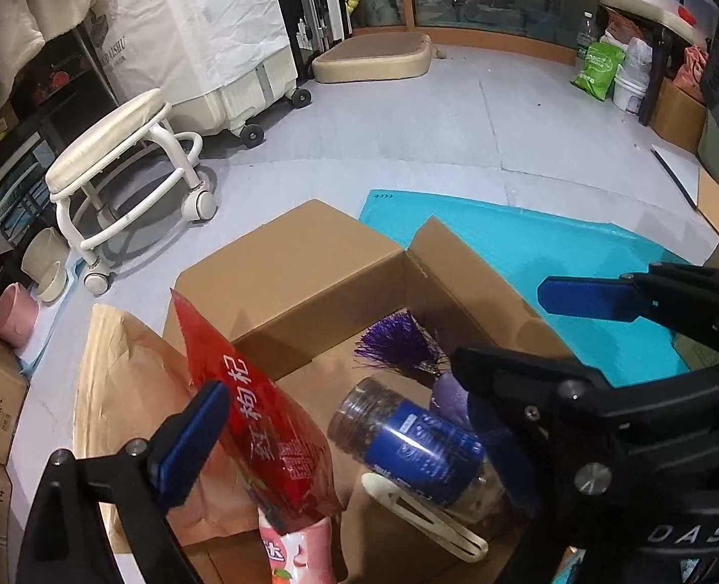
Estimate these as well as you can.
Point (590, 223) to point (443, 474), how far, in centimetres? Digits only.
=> 39.9
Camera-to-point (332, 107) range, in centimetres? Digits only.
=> 70.1
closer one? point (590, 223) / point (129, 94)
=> point (590, 223)
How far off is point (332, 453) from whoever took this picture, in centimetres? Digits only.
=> 23.7
